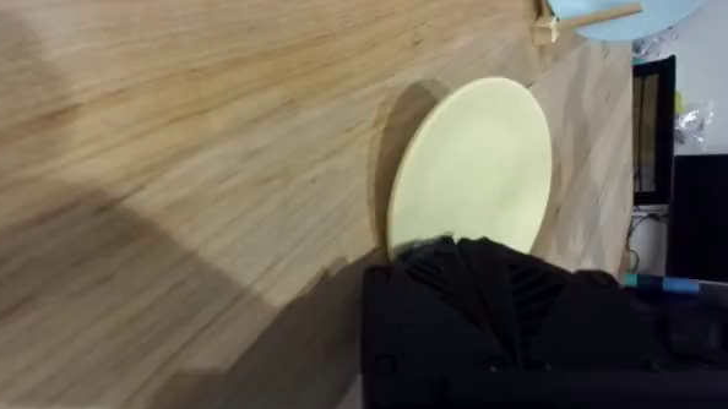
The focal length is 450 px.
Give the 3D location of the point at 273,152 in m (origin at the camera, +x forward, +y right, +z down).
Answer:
(0.135, -0.027, -0.016)

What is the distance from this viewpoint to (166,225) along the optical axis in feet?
0.350

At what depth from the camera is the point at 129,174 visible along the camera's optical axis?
99mm

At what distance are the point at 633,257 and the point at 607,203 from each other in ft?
6.802

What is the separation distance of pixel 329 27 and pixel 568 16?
0.274 m

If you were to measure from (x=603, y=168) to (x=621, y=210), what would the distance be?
0.835 ft

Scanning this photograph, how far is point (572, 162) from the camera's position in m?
0.489

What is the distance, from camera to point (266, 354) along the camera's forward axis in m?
0.134

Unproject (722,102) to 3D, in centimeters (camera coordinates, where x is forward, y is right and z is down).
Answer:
(212.4, 165.8, -47.3)

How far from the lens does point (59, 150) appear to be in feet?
0.288

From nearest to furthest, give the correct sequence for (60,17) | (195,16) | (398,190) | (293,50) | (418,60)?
(60,17)
(195,16)
(293,50)
(398,190)
(418,60)

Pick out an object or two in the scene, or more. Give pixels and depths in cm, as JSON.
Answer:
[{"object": "pale yellow plate", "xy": [472, 167], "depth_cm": 19.9}]

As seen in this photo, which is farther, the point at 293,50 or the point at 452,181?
the point at 452,181

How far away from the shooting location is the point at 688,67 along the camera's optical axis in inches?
85.34

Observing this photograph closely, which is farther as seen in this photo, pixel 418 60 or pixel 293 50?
pixel 418 60

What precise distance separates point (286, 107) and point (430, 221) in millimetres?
82

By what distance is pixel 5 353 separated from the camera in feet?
0.265

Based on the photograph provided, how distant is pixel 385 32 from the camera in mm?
183
